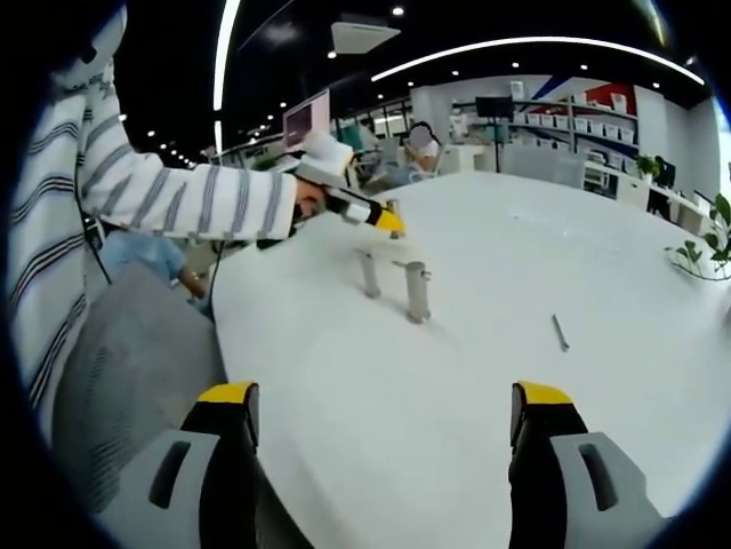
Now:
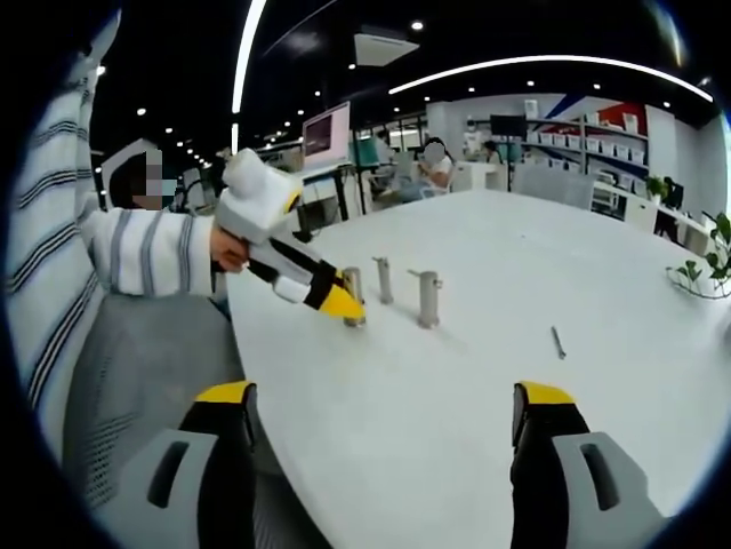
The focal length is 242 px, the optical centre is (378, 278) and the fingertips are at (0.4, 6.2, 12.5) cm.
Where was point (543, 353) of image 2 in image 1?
[543, 345]
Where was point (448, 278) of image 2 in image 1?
[437, 268]
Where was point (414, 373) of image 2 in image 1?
[405, 373]
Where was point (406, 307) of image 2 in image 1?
[393, 300]
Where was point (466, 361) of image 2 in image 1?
[460, 358]
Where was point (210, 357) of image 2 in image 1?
[195, 363]
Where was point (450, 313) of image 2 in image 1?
[441, 305]
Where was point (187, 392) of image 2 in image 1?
[178, 399]
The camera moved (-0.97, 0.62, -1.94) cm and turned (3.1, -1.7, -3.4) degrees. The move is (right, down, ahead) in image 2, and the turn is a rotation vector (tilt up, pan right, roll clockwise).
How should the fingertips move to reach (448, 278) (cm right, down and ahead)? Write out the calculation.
Match in image 1: (437, 268)
Lens distortion: small
With the camera's turn undone = (437, 268) rotated by (-3.1, 1.7, 3.4) degrees = (445, 285)
Parallax in y = 285 - 278 = 7 px, too small to triangulate
Depth ≈ 36.0 cm
Right of the camera ≈ 10.7 cm
Down from the camera ≈ 0.0 cm
From the fingertips = (right, down, depth) - fingertips = (10.7, 0.0, 36.0) - (0.4, 6.2, 12.5) = (10.3, -6.2, 23.5) cm
Would closing now pinch that exact spot? no
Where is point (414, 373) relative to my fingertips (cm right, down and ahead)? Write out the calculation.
Match in image 1: (405, 373)
Lens distortion: small
With the camera's turn undone = (405, 373) rotated by (-3.1, 1.7, 3.4) degrees = (407, 391)
Parallax in y = 391 - 373 = 18 px
Pixels from centre = 391 - 278 = 113 px
Depth = (focal length · move down - pixels from centre · move ahead) / parallax = (242 · 0.62 - 113 · (-1.94)) / 18 = (150.04 - (-219.22)) / 18 = 369.26 / 18 = 20.5 cm
Right of the camera ≈ 3.2 cm
Down from the camera ≈ 8.6 cm
From the fingertips = (right, down, depth) - fingertips = (3.2, 8.6, 20.5) - (0.4, 6.2, 12.5) = (2.8, 2.4, 8.0) cm
Would closing now pinch that exact spot? no
